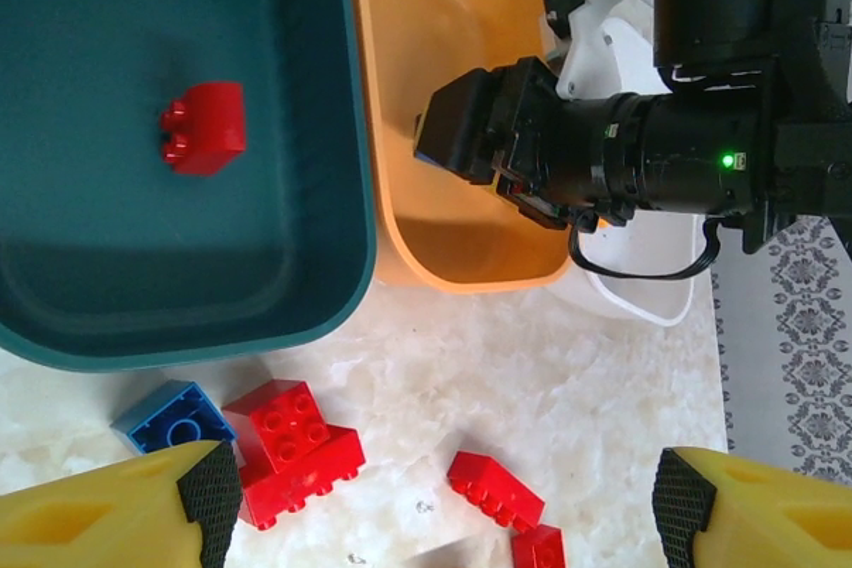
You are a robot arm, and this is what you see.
- Which side of the gripper, from the camera's view, would a correct description put the red lego @ (202, 123) on, left or right?
- Left
- From the viewpoint of someone looking out from the camera, is the dark teal tub @ (136, 264) on their right or left?
- Left
- Suppose the photo fades out column by column, beginning on the right. Is the blue brick @ (177, 413) gone before the middle of the picture?
- No
- In the camera's view, which direction should the gripper travel to get farther from the red lego @ (202, 123), left or right?
- Right
- If the dark teal tub @ (136, 264) were knocked straight sideways toward the farther of the photo's left and right edges, which edge would it head for, left or right?
- Right
